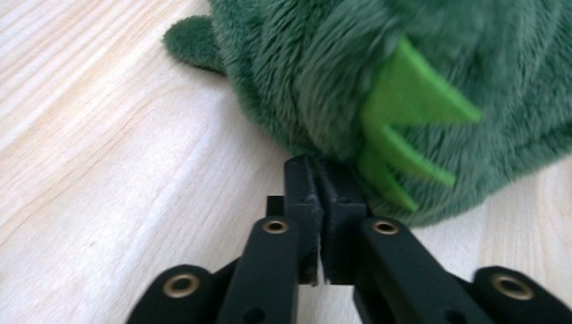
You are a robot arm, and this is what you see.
When the bright green spike seen at x=405, y=107 and the surface at x=60, y=234 are compared by distance to the camera, the closer is the bright green spike seen at x=405, y=107.
The z-distance from the camera to the surface at x=178, y=186 is 114 millimetres.
The distance between the lens and the surface at x=184, y=96 is 130 millimetres.
The direct distance between the surface at x=324, y=223 and the bright green spike seen at x=405, y=107 works out to 37 millimetres.
